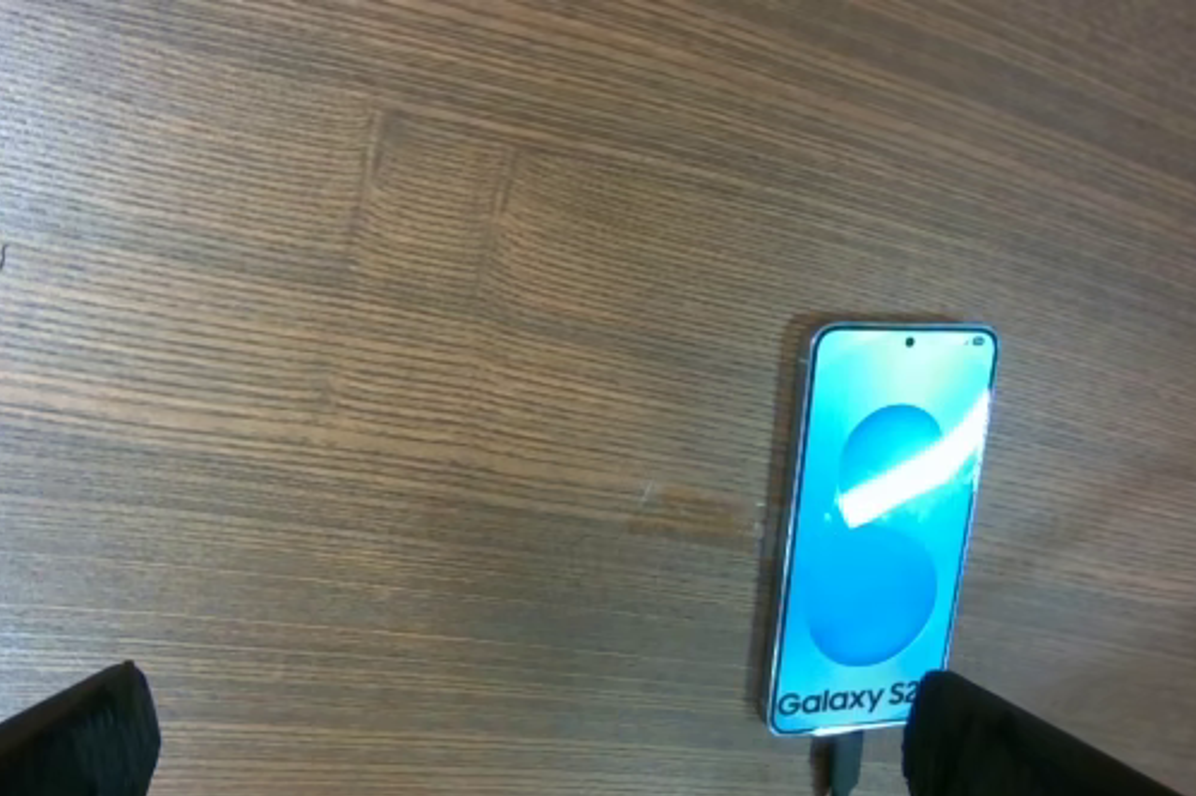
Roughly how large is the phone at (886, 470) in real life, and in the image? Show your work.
Actual span ≈ 14.5 cm
Opposite edges: (847, 730), (908, 324)
Span in the image = √((908 − 847)² + (730 − 324)²) = 411 px
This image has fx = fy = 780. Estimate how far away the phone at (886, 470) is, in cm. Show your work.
Depth = focal length × actual span ÷ span in the image = 780 × 14.5 ÷ 411 = 27.5 cm
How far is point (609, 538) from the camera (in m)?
0.249
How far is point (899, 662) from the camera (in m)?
0.277
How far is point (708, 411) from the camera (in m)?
0.247
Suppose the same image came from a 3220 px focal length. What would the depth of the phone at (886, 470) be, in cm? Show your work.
Depth = focal length × actual span ÷ span in the image = 3220 × 14.5 ÷ 411 = 113.6 cm
